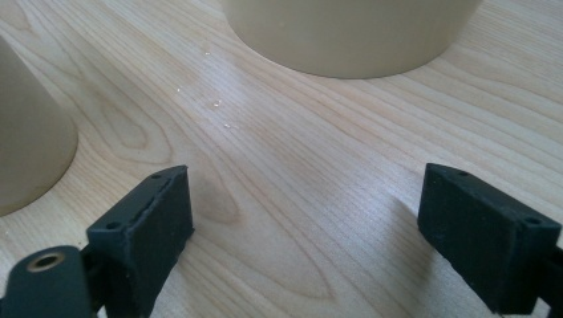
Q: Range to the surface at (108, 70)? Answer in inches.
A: Maybe 5.4 in.
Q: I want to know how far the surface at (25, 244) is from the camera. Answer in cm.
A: Somewhere near 9.7 cm.
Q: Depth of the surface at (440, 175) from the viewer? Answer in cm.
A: I'd say 7.6 cm.
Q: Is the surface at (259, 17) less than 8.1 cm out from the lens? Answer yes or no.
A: no
